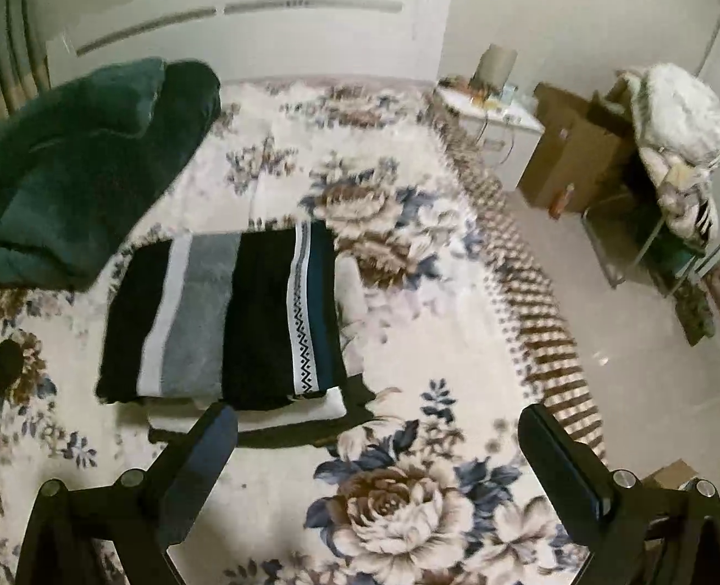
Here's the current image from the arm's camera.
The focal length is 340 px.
Need depth of the nightstand at (497, 115) from the camera. Give it in cm. A rough figure will do. Digits only.
Answer:
109
Quick check: how far is the nightstand at (497, 115) from the surface at (247, 466) (cm)? A rough figure will do. Digits only.
Answer:
133
Give me the range from the camera to the surface at (472, 185). Give it in cm. A rough figure will do. Digits only.
Answer:
71
Pick the nearer of the surface at (548, 99) and the surface at (247, 466).
Answer:
surface at (247, 466)
closest to cam between the surface at (234, 48) and the surface at (510, 66)?
Answer:
surface at (234, 48)
how far away is the surface at (393, 309) from the camera in this shot
Give it in cm. A rough figure will do. Digits only.
Answer:
49
